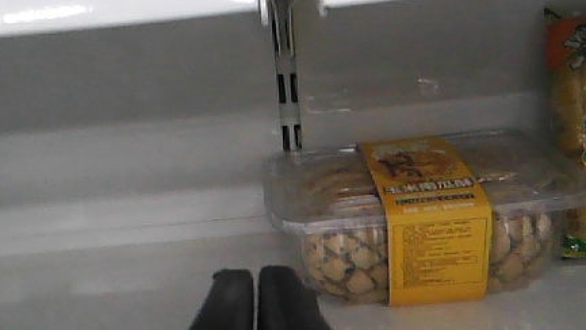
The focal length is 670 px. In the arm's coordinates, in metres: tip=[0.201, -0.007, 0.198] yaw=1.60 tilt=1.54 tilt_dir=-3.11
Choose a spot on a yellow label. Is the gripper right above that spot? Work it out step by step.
Yellow label: at (420, 219)
Where the gripper would land: below the picture
Offset right in the picture ≈ 0.109 m
Offset up in the picture ≈ 0.314 m
Picture right, in the arm's axes = (cos(yaw), sin(yaw)) = (cos(1.60), sin(1.60)) = (-0.029, 1.000)
Picture up, in the arm's axes = (-sin(yaw), cos(yaw)) = (-1.000, -0.029)
Move = offset right · picture right + offset up · picture up = 0.109 · (-0.029, 1.000) + 0.314 · (-1.000, -0.029) = (-0.317, 0.100) m
Target = tip + move = (0.201, -0.007) + (-0.317, 0.100) = (-0.116, 0.093) m
Length of the move = √((-0.317)² + 0.100²) = 0.332 m
Lined up (within 0.02 m)? 0.332 ≥ 0.02, so no
